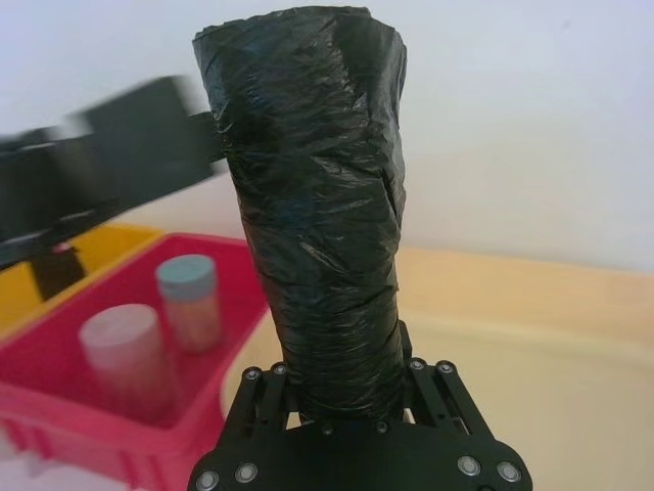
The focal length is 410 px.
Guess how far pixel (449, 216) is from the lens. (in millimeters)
The depth is 445 mm.
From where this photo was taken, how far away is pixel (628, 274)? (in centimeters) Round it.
It's 37 cm away.
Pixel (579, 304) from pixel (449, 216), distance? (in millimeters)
Looks like 154 mm.
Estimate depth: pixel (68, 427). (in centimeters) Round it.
Pixel (68, 427) sits about 23 cm away.
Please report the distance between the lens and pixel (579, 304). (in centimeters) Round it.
It's 39 cm away.
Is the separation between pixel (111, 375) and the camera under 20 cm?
no
